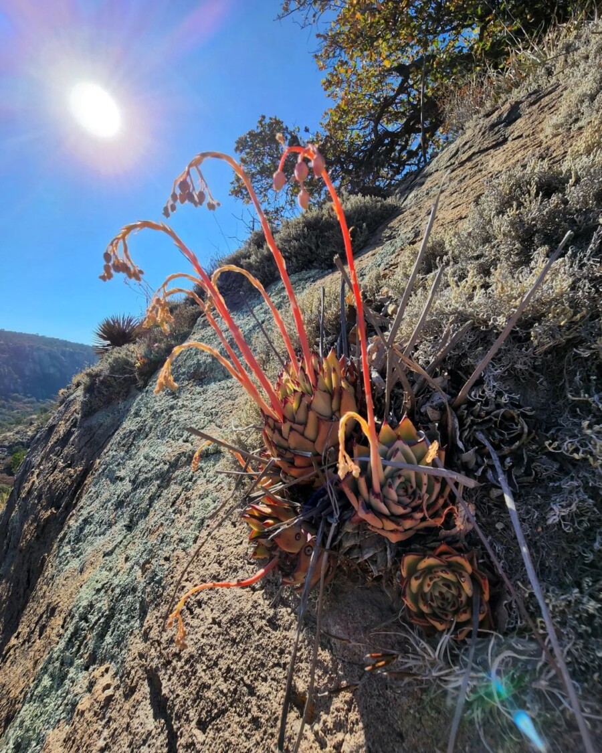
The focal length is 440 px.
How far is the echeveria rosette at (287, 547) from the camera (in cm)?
50.3
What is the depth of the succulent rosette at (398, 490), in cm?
41.3
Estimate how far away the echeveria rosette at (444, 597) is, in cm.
39.7
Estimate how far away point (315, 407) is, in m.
0.484
